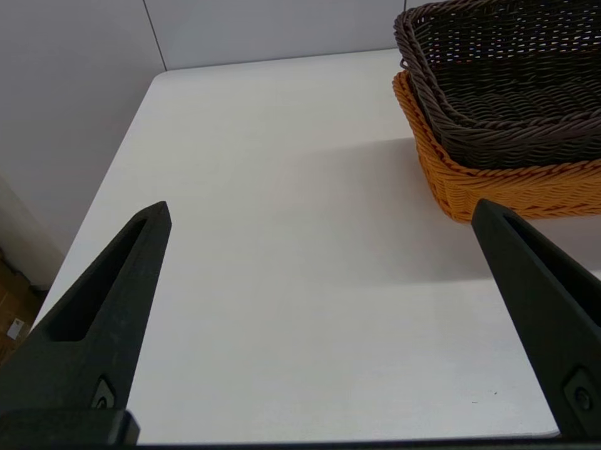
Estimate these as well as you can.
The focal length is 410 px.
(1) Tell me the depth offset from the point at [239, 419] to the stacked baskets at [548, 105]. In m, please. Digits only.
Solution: 0.18
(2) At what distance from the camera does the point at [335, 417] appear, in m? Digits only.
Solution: 0.27
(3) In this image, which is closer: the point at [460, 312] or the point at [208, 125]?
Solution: point at [460, 312]
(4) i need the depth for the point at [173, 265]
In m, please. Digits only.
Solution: 0.38
